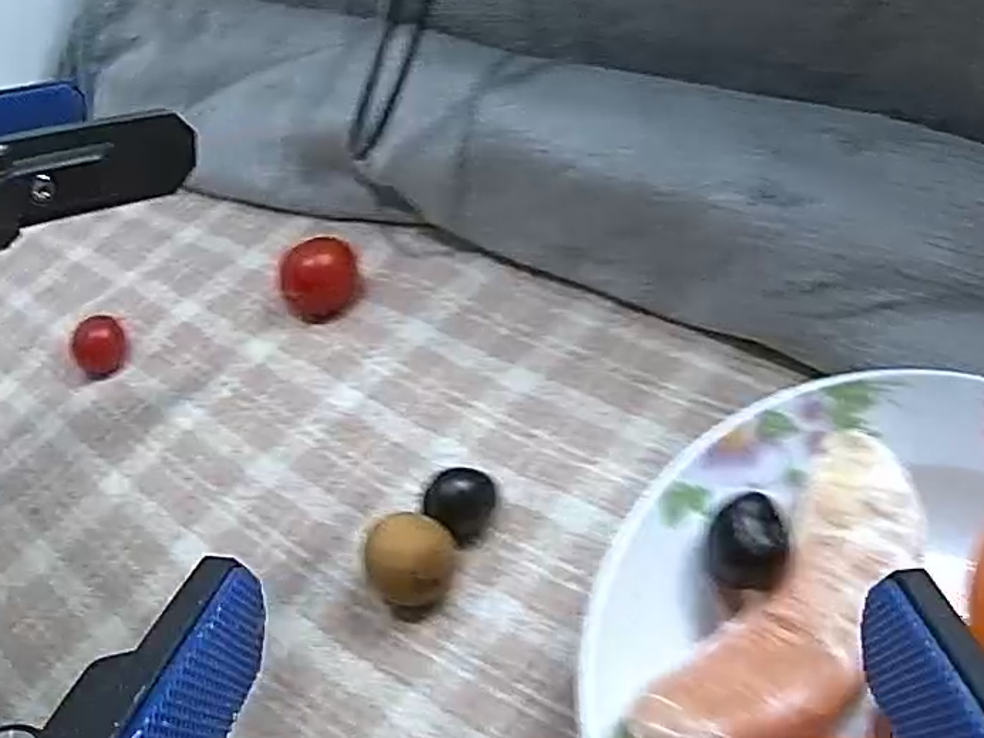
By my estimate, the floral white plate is 24.2 cm from the camera.
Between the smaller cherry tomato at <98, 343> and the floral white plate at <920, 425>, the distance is 30.6 cm.
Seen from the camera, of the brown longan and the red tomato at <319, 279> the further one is the red tomato.
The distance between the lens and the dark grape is 20.8 cm.
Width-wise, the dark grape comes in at 2.2 cm.
